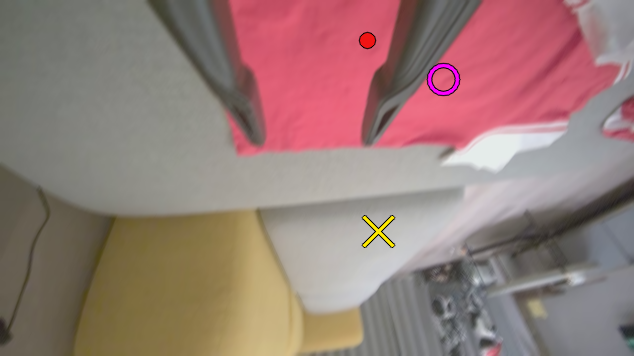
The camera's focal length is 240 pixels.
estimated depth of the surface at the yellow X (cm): 66
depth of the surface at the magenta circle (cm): 24
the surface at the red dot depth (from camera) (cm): 20
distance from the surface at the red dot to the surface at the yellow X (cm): 56
